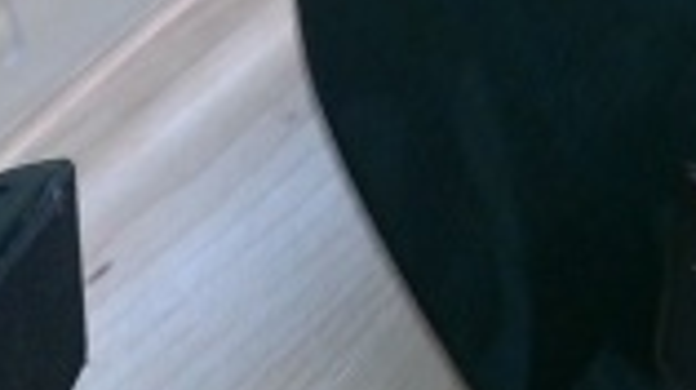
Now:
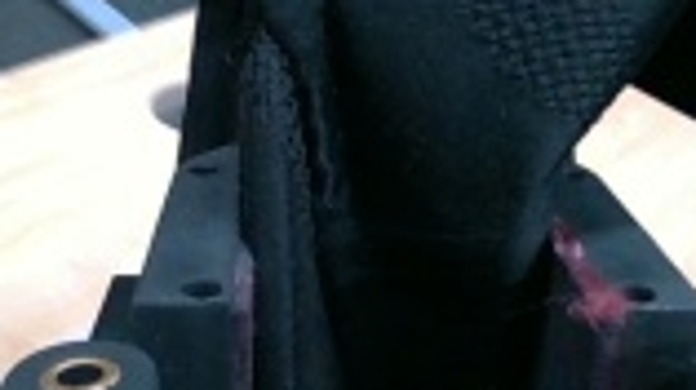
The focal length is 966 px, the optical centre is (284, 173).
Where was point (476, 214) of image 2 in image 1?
moved
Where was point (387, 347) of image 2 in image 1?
moved
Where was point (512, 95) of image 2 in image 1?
moved
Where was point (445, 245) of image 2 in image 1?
moved
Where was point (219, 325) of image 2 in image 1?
on the gripper
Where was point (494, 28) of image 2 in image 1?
moved
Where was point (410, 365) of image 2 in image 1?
moved
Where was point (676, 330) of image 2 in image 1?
on the gripper
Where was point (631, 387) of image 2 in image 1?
on the gripper
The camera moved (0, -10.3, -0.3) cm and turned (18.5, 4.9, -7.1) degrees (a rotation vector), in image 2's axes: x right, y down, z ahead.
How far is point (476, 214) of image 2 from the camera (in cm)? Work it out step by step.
In image 1: it moved, so can't triangulate
Depth by eye ~ 9.2 cm
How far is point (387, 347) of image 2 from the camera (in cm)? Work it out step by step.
In image 1: it moved, so can't triangulate
Depth by eye ~ 9.8 cm
